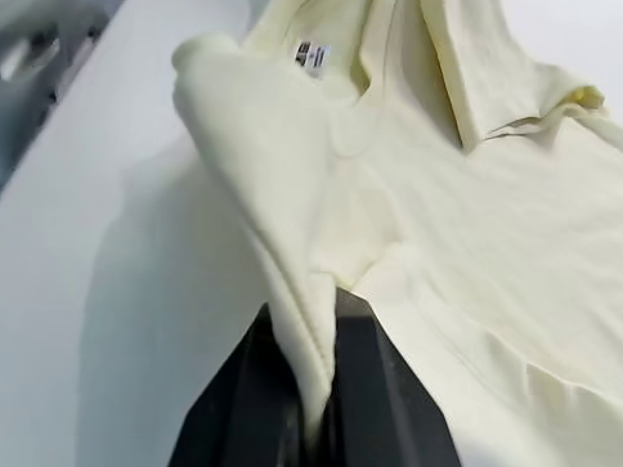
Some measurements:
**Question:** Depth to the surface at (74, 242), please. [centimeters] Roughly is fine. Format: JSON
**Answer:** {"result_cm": 13}

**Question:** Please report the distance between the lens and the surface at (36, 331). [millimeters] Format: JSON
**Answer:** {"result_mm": 114}

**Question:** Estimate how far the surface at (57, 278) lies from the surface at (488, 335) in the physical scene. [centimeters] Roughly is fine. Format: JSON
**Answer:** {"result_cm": 16}

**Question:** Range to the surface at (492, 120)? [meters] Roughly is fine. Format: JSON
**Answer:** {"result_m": 0.23}

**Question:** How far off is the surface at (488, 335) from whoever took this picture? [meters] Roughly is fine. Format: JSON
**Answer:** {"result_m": 0.16}

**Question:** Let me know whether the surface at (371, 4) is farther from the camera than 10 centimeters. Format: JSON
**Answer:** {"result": true}

